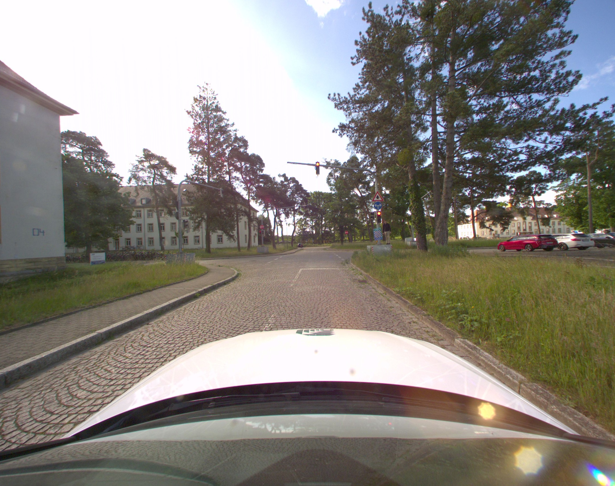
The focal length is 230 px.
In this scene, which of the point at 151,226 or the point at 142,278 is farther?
the point at 151,226

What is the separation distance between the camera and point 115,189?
29418 millimetres

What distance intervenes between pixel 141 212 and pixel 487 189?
69229mm

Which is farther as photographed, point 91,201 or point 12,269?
point 91,201

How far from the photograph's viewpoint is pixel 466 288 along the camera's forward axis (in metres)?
4.59

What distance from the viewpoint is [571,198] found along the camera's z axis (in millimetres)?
78823

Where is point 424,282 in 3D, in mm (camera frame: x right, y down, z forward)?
(2817, 1021, 5754)

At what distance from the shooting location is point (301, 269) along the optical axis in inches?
515

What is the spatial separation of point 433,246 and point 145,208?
6647cm

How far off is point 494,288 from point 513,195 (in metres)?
17.0

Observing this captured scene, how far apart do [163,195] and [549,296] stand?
58.0 m

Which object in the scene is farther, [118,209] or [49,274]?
[118,209]

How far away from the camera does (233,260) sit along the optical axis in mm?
23291

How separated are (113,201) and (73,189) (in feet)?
15.9

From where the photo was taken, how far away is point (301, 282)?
28.2 feet

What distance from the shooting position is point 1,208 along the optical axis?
13.8 m

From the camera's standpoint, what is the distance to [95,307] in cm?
566

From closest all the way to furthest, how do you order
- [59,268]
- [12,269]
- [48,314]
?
[48,314]
[12,269]
[59,268]

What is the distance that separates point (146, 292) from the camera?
735 cm

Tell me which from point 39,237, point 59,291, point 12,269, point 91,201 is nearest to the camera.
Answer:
point 59,291

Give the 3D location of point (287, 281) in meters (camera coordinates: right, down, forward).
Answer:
(-0.94, 1.53, 8.94)

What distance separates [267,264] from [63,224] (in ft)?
50.8

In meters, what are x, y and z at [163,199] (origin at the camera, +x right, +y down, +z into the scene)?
(-31.66, -8.82, 49.11)
